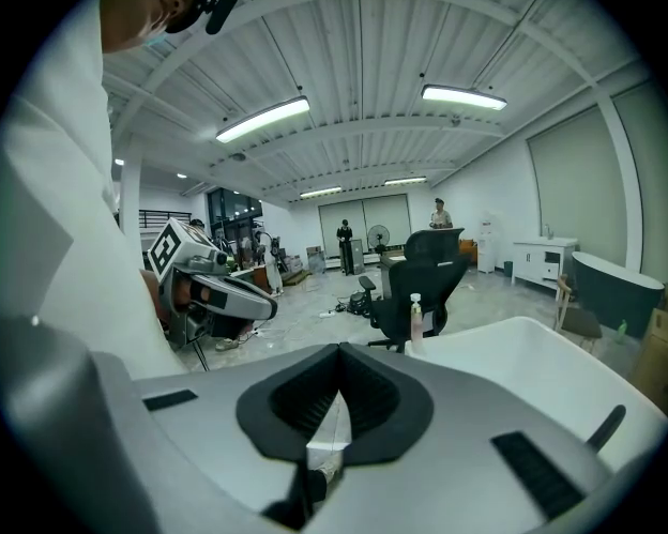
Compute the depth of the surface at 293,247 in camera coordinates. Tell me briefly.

Maybe 5.18 m.

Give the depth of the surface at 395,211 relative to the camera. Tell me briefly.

Roughly 4.67 m.

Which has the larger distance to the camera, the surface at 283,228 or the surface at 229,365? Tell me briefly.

The surface at 283,228, by depth.

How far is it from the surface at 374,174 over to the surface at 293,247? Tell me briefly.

Around 3.25 m.

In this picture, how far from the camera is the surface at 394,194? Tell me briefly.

4.56 m or so.

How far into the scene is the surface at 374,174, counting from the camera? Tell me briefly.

3.80 m, roughly.

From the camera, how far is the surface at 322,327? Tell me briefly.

The surface at 322,327 sits about 2.01 m away.

